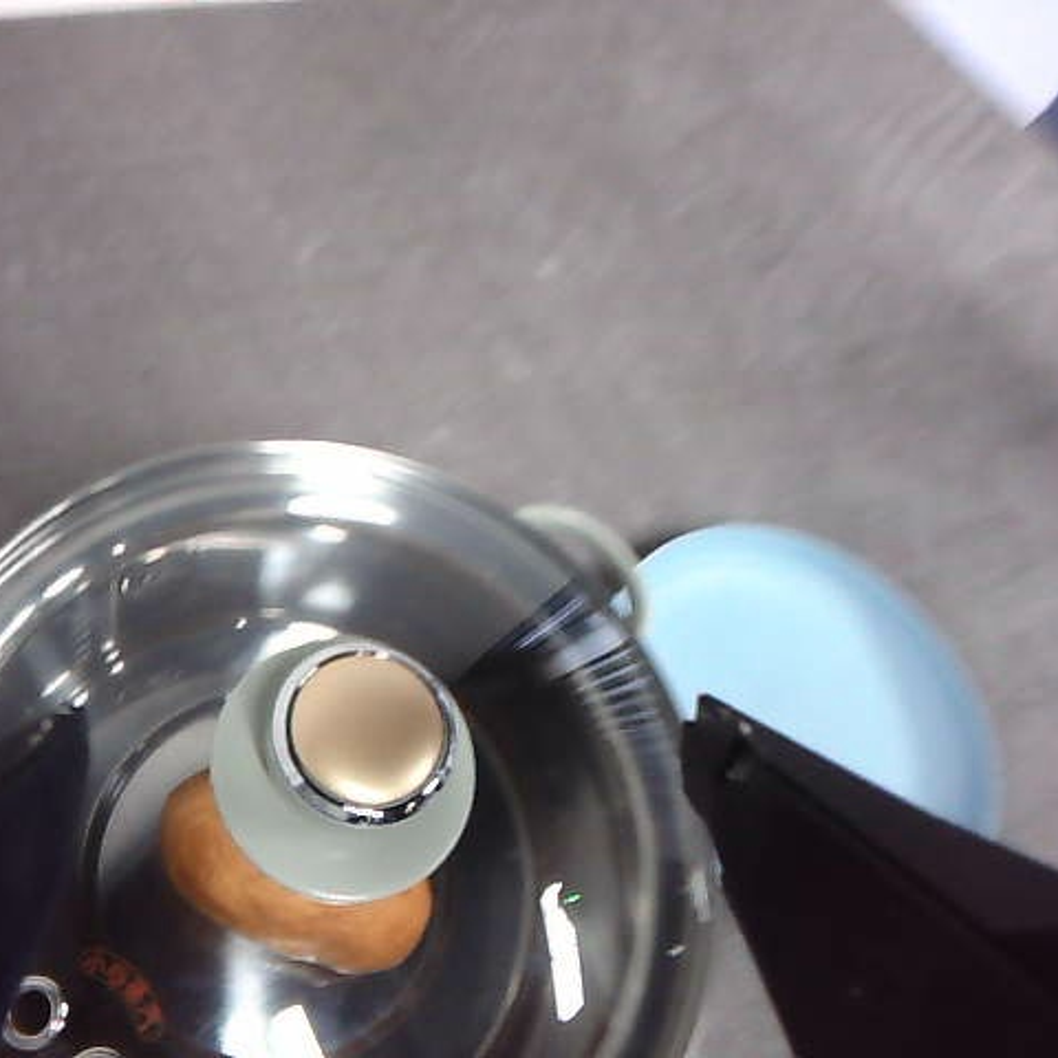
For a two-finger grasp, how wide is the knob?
about 67 millimetres
